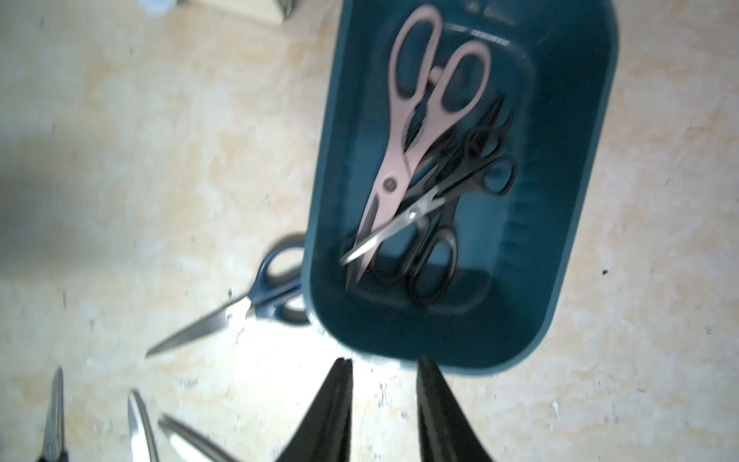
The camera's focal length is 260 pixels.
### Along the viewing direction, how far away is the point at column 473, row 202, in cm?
Around 22.1 cm.

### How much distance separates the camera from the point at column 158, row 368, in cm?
Around 22.2 cm.

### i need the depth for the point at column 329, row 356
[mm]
Around 231 mm.

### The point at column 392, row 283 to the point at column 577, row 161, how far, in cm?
Around 15.0 cm.

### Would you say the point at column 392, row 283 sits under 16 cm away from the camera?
No.

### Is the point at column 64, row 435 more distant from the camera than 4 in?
Yes.

